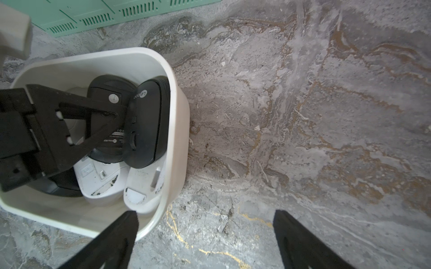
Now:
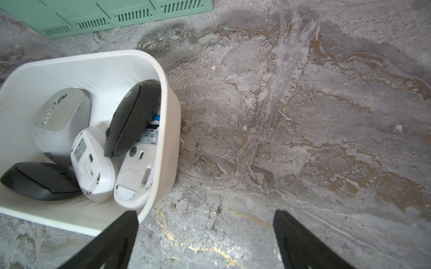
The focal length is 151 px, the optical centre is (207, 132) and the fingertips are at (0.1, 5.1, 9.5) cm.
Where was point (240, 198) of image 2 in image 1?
[253, 201]
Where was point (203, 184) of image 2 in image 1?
[214, 186]
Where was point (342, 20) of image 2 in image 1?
[368, 6]
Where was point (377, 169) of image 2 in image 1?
[405, 174]
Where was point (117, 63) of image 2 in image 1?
[122, 61]
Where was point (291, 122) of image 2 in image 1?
[309, 121]
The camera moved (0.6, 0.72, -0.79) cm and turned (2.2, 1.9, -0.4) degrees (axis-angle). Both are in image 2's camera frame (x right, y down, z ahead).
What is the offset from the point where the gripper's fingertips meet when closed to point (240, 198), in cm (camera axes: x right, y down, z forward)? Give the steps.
In image 1: (253, 201)
Lens distortion: small
Without the rotation = (253, 201) rotated by (-2.2, -1.9, 0.4) degrees = (248, 208)
Disparity in y = 208 - 198 = 10 px
Pixels from centre = 208 - 132 = 76 px
Depth = (focal length * move down - pixels from centre * move ahead) / disparity = (151 * 0.72 - 76 * (-0.79)) / 10 = (108.72 - (-60.04)) / 10 = 168.76 / 10 = 16.9 cm
Right of the camera ~ 3.8 cm
Down from the camera ~ 6.9 cm
From the fingertips = (right, down, depth) - fingertips = (3.8, 6.9, 16.9) - (0.1, 5.1, 9.5) = (3.7, 1.8, 7.4) cm
Between the fingers? no
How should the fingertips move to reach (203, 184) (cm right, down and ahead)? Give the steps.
In image 1: (214, 186)
Lens distortion: small
Without the rotation = (214, 186) rotated by (-2.2, -1.9, 0.4) degrees = (209, 193)
Disparity in y = 193 - 184 = 9 px, too small to triangulate
Estimated depth ~ 18.1 cm
Right of the camera ~ -0.4 cm
Down from the camera ~ 5.8 cm
From the fingertips = (right, down, depth) - fingertips = (-0.4, 5.8, 18.1) - (0.1, 5.1, 9.5) = (-0.5, 0.7, 8.6) cm
Between the fingers? no
